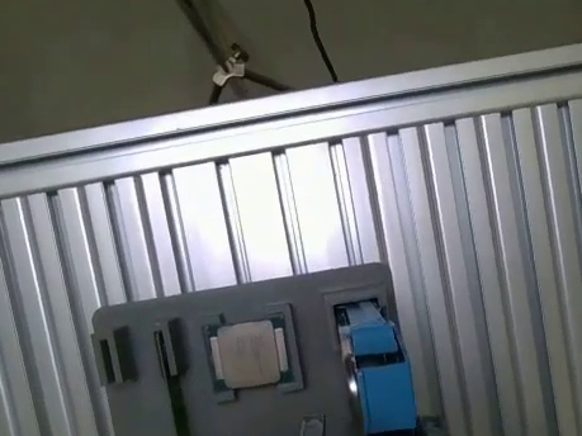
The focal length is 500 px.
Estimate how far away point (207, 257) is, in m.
0.344
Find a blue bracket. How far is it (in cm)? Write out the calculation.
Location: (382, 366)
Edge pixels: (355, 372), (407, 361)
Apparent size = √((407 - 355)² + (372 - 361)²) = 53 px
Physical size ≈ 2.1 cm
Depth = focal length × physical size / apparent size = 500 × 2.1 / 53 = 19.8 cm
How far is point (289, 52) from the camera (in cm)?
111.0
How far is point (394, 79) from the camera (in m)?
0.339
